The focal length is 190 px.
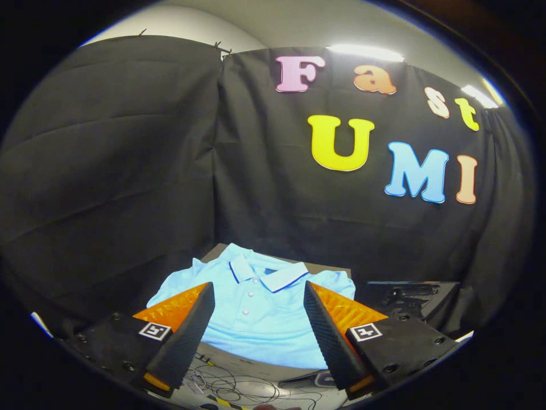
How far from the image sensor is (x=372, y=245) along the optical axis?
869 mm

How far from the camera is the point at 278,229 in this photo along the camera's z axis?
3.246 feet

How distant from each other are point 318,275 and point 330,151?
2.256ft

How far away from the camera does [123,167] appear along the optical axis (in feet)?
1.741

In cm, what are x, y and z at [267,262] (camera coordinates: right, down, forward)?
(-1.3, 16.3, 44.3)

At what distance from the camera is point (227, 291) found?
0.324 meters

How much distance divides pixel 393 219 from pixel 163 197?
1.094m

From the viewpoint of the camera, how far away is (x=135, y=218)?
0.614 meters

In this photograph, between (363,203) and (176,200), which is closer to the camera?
(176,200)

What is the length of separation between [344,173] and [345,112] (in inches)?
14.07

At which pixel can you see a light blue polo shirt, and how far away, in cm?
[253,310], 28.1 cm

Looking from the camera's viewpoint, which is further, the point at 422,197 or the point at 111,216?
the point at 422,197

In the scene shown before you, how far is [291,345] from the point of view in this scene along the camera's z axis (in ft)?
0.690

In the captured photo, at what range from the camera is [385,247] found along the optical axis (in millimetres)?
845

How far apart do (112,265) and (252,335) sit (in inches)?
28.16

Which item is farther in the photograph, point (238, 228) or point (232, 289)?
point (238, 228)

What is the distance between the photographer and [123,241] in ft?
1.887

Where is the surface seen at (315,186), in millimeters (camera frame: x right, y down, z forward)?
(211, -105, 893)
